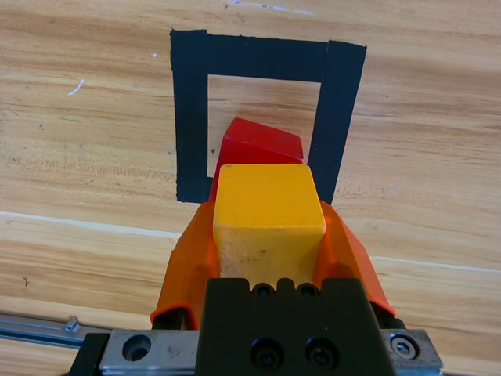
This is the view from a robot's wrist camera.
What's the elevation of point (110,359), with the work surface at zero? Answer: 13.3cm
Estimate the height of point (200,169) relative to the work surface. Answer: 0.0cm
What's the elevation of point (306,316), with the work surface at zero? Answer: 12.6cm
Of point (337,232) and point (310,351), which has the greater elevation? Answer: point (310,351)
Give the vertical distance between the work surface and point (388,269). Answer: 0.0cm
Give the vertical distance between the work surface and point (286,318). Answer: 12.7cm
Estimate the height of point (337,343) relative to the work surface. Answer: 13.2cm
